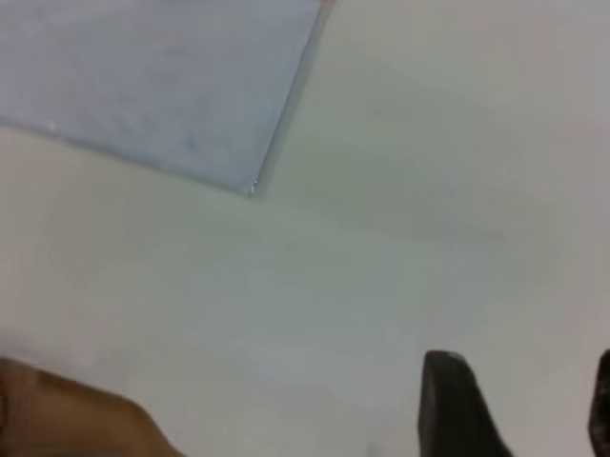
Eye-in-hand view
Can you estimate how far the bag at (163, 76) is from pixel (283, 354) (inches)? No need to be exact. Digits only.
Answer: 11
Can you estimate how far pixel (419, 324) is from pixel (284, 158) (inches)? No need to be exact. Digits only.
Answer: 7
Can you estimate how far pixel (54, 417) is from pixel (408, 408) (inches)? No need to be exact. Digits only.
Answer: 10
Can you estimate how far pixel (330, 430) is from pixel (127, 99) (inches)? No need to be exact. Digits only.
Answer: 13
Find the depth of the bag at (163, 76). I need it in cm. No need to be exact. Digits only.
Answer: 53
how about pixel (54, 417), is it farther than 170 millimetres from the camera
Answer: Yes
